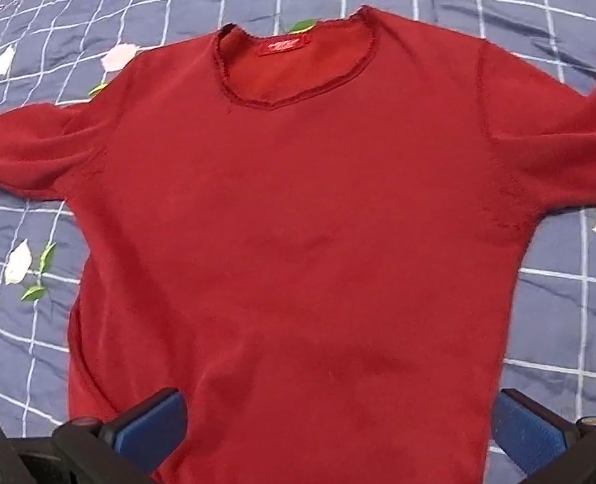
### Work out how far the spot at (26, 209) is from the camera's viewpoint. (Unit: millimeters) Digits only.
479

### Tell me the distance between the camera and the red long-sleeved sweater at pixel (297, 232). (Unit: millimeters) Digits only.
367

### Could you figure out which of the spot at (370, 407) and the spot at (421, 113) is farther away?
spot at (421, 113)

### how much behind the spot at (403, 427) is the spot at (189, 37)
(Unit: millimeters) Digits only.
188

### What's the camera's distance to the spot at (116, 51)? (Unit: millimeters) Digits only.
519

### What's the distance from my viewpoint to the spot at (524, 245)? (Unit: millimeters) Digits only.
323

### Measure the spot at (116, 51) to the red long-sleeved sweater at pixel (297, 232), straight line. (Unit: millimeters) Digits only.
351

